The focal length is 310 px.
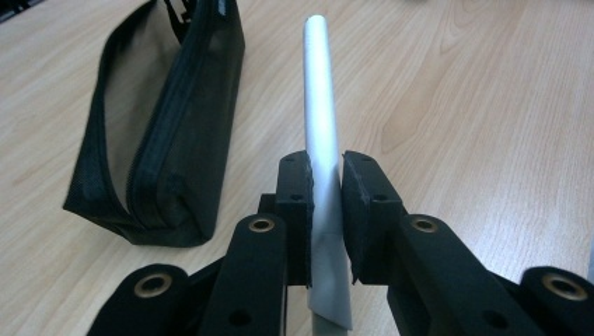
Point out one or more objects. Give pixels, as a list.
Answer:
- stick (320, 114)

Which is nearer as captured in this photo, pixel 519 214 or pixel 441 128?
pixel 519 214

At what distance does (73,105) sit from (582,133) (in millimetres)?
407

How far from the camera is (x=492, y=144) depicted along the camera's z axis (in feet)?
0.698

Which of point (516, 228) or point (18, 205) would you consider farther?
point (18, 205)

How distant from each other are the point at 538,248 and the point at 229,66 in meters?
0.224

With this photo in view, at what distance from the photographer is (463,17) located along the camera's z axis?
0.983 ft

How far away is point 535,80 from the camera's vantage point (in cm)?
24.4

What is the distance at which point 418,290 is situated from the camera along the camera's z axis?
0.201 feet

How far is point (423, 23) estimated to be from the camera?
0.300m

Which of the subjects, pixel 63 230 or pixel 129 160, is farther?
pixel 63 230

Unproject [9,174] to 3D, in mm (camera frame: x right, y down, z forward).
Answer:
(-221, 5, 232)

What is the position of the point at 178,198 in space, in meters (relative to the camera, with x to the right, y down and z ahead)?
(-0.058, 0.014, 0.147)

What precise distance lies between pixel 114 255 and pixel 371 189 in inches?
7.08

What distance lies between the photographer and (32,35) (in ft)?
1.133

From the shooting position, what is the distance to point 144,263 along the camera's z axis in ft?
0.607

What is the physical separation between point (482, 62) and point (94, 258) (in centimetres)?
33.1

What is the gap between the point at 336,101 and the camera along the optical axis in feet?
0.812
